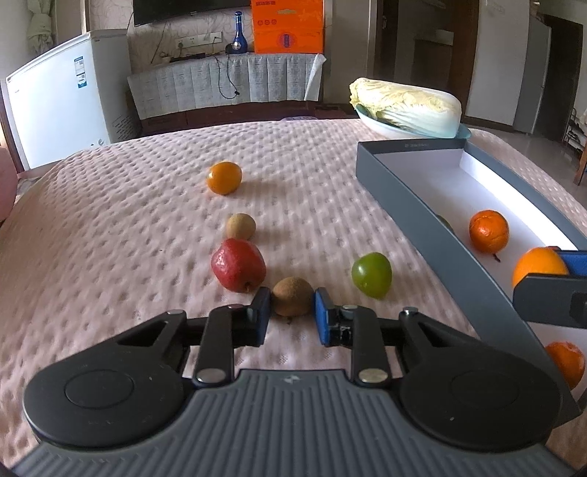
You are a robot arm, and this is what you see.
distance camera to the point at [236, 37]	147 centimeters.
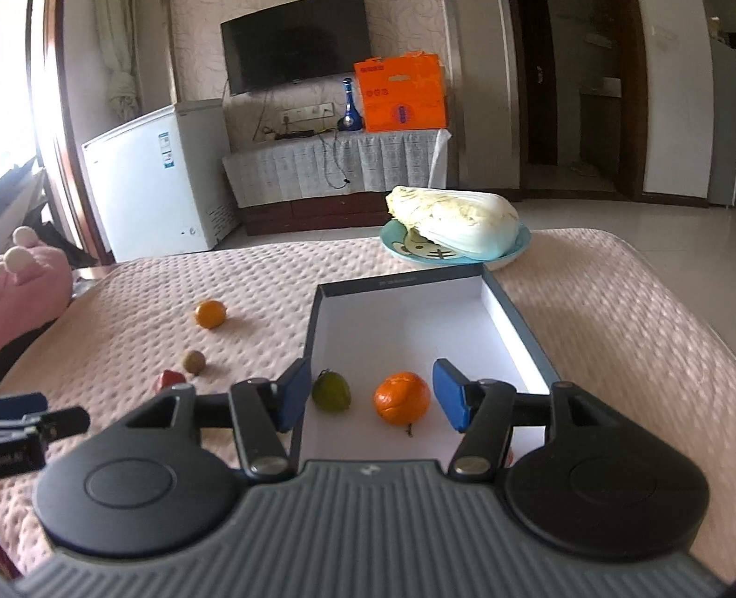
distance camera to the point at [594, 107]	223 centimeters.
